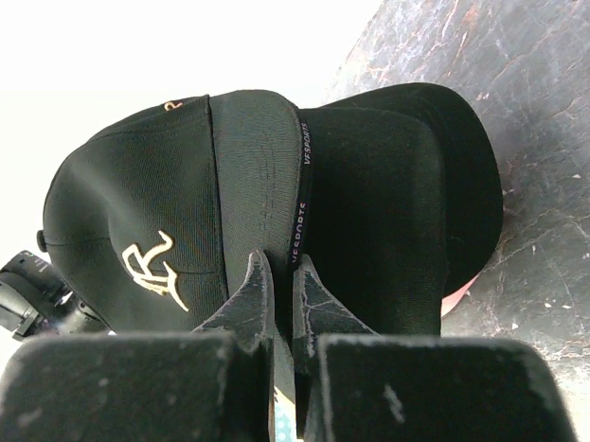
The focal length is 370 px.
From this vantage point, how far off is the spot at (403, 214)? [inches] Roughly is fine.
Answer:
6
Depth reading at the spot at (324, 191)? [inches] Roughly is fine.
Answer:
7
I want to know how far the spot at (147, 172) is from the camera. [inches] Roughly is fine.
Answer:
7
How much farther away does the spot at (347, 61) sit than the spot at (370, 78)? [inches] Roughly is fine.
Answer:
3
